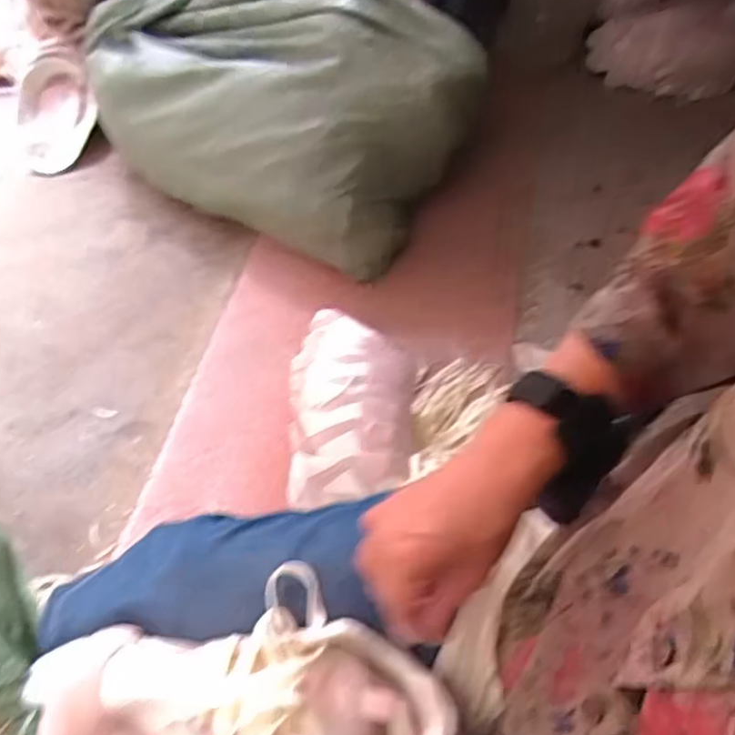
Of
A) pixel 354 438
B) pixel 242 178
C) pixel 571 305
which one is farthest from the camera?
pixel 571 305

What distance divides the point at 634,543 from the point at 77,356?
1.001 metres

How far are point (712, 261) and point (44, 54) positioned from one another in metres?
1.574

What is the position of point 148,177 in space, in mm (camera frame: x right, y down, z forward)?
(-472, -400, 1425)

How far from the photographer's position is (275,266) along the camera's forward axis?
1.229 metres

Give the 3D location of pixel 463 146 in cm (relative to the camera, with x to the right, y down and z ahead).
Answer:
(17.6, -42.4, 139.0)

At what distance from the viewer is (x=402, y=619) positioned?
38.4 centimetres

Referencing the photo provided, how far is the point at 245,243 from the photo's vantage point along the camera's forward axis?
131.0 centimetres

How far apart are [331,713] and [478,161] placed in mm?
1297

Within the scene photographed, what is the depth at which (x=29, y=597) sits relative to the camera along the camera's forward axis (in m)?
0.737

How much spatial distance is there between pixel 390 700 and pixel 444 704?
3.3 cm

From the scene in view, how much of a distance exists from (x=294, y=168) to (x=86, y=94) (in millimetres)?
596

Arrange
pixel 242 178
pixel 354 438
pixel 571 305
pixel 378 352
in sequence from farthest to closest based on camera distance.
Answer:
pixel 571 305 > pixel 242 178 > pixel 378 352 > pixel 354 438

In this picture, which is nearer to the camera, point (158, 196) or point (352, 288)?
point (352, 288)

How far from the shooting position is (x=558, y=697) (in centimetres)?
34.5

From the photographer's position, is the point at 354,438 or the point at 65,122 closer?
the point at 354,438

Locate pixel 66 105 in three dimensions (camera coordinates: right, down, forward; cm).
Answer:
(-67.1, -57.8, 147.5)

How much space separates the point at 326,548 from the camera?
445 mm

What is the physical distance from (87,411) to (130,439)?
0.296 feet

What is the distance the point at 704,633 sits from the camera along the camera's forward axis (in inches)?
10.18

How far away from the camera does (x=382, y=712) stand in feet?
1.291

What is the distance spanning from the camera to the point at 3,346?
110.9 centimetres
